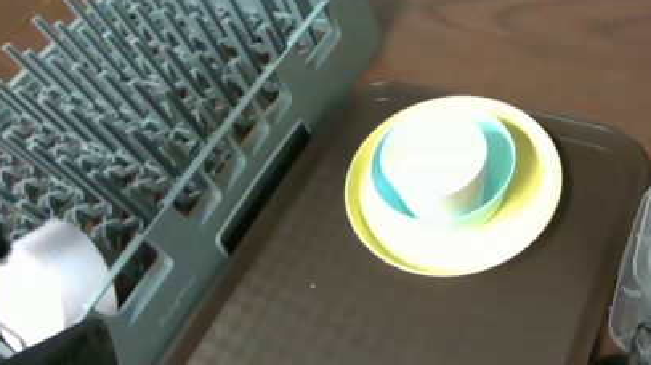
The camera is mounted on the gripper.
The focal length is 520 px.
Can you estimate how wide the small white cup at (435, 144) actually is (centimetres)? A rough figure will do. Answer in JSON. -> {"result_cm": 7}
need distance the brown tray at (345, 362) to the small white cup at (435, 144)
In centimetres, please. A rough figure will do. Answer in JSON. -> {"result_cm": 18}
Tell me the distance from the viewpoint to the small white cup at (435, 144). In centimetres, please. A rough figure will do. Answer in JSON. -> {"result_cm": 38}
